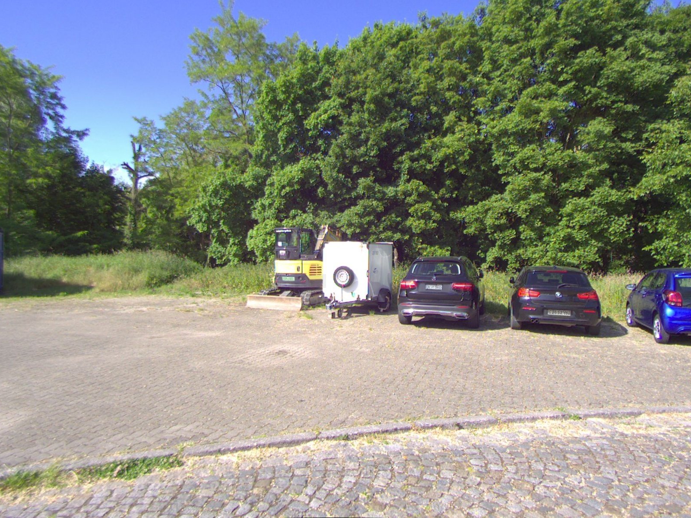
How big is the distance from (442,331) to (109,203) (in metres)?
33.5

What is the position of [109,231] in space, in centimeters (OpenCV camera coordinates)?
(-1818, -207, 3239)

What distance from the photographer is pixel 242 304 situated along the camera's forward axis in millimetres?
13435

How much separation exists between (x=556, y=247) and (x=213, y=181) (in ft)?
64.2

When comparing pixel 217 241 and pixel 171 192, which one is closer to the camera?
pixel 217 241

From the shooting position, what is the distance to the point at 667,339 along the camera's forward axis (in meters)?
8.65

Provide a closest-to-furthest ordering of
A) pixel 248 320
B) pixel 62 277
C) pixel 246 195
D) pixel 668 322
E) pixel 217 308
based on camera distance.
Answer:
pixel 668 322 < pixel 248 320 < pixel 217 308 < pixel 62 277 < pixel 246 195

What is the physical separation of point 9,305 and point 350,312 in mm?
10081

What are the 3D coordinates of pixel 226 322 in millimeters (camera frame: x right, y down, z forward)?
(-2828, 1442, 9991)

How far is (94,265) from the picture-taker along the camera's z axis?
19826 mm

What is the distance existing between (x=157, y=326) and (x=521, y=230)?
18.4 m

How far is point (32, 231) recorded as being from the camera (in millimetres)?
29332

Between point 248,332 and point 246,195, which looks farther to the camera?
point 246,195

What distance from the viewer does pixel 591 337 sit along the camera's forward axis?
28.4 feet

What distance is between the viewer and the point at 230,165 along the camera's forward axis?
27.8 m

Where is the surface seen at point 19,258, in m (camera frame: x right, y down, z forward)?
(-17.08, -0.03, 21.91)

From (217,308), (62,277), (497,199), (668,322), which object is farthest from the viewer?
(497,199)

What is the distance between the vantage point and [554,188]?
24430 millimetres

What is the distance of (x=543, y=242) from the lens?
24.1m

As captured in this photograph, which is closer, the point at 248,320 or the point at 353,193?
the point at 248,320

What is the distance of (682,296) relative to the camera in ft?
27.1

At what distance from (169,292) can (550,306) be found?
14.0 metres

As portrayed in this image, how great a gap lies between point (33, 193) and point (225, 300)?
23767 millimetres
